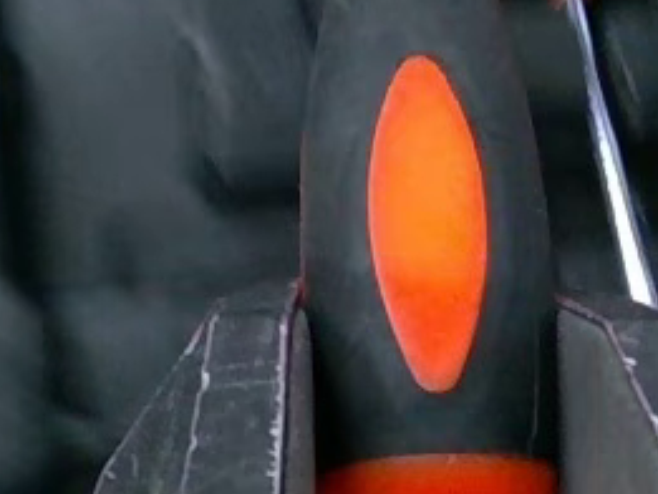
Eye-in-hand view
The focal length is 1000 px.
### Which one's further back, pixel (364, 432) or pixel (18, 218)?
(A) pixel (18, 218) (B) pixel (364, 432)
(A) pixel (18, 218)

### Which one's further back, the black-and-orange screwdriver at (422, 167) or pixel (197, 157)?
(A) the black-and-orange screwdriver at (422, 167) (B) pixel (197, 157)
(B) pixel (197, 157)

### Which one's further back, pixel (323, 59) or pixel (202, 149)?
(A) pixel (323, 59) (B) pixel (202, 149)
(B) pixel (202, 149)

